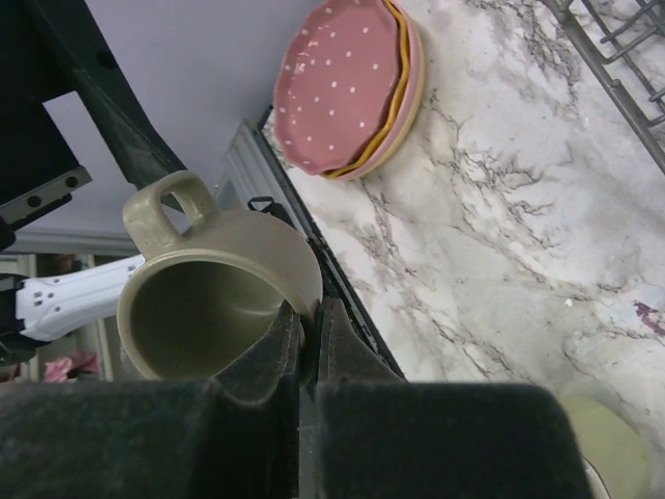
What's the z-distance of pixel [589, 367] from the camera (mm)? 299 millimetres
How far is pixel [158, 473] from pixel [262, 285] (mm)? 136 millimetres
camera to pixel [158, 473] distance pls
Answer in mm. 35 millimetres
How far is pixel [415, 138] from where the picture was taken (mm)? 429 millimetres
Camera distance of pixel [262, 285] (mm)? 170 millimetres
